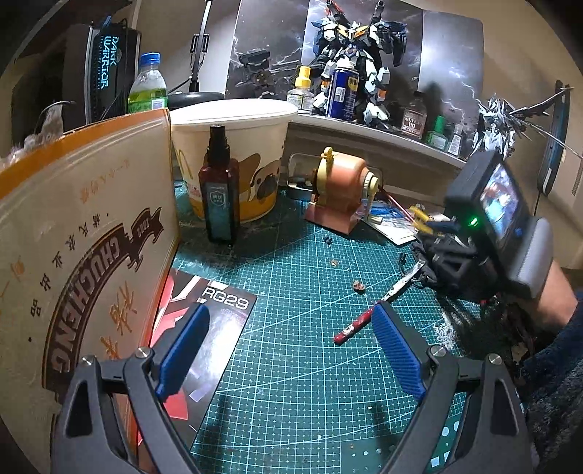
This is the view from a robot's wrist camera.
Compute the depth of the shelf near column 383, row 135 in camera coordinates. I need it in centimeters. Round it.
The photo places the shelf near column 383, row 135 at a depth of 33 cm.
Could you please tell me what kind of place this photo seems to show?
It looks like a cluttered hobby workbench or desk.
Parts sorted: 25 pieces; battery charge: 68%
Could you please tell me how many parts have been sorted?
25 pieces
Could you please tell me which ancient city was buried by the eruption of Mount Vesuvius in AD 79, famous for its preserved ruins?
Pompeii
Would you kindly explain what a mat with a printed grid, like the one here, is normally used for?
It is normally used to protect a work surface while cutting things.
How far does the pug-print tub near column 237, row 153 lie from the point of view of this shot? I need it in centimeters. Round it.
The z-distance from the camera to the pug-print tub near column 237, row 153 is 21 cm.
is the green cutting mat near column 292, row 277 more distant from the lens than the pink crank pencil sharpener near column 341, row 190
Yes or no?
no
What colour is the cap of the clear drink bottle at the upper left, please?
Blue
